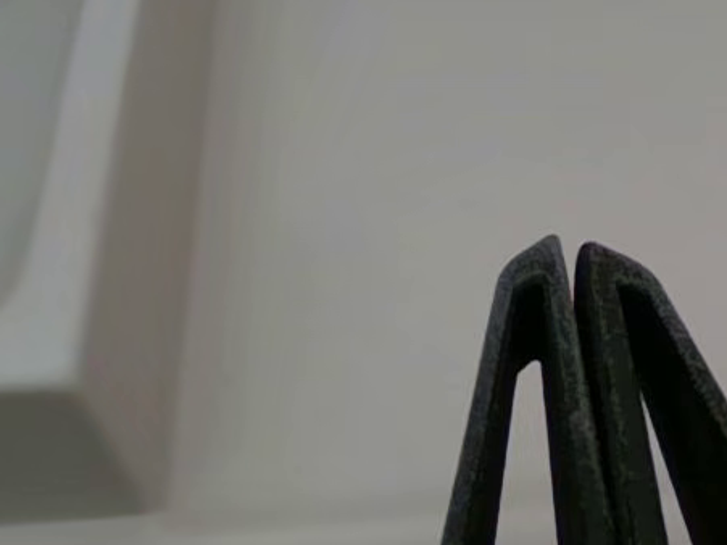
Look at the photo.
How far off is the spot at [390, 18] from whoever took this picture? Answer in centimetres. 35.4cm
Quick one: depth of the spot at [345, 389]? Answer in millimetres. 265mm
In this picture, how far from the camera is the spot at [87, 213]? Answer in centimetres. 23.8cm
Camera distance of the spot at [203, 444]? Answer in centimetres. 25.9cm
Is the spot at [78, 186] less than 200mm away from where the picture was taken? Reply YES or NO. NO
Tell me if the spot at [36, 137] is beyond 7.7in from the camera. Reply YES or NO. YES
